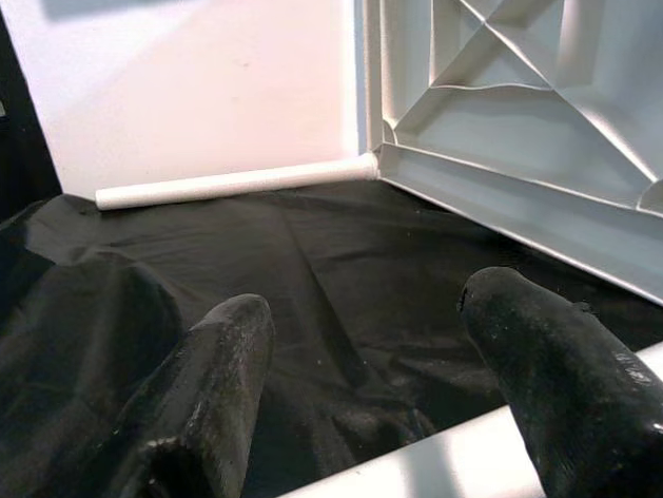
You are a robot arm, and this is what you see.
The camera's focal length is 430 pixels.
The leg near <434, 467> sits 0.156 m from the camera.
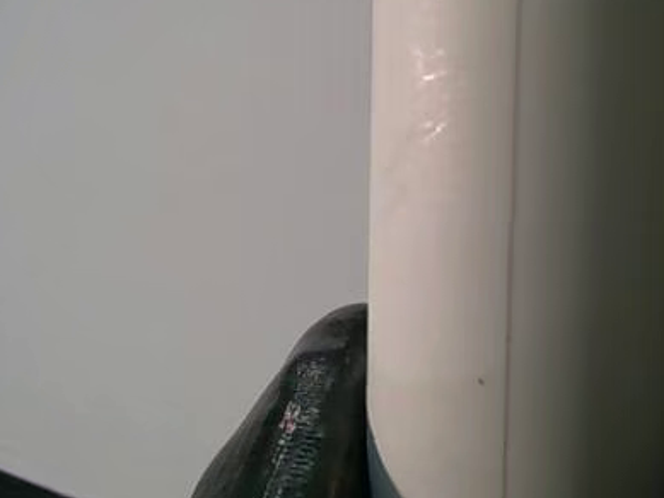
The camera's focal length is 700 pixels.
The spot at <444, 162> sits 0.061 m from the camera.
